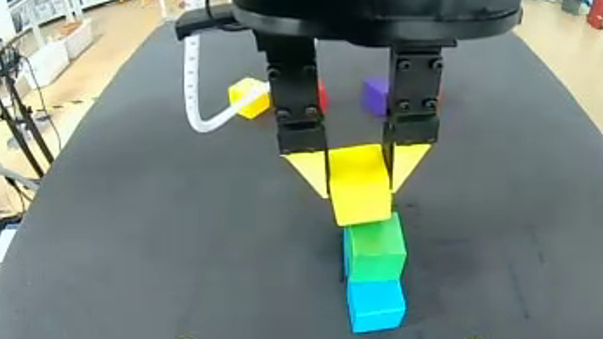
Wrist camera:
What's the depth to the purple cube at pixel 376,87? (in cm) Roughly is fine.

about 36 cm

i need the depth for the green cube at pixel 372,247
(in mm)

about 202 mm

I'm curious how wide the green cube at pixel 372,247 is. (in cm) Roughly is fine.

about 3 cm

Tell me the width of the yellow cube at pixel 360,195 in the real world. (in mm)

about 32 mm

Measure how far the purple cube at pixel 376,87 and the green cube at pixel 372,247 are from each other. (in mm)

about 220 mm

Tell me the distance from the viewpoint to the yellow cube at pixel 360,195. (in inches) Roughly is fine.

about 8 in

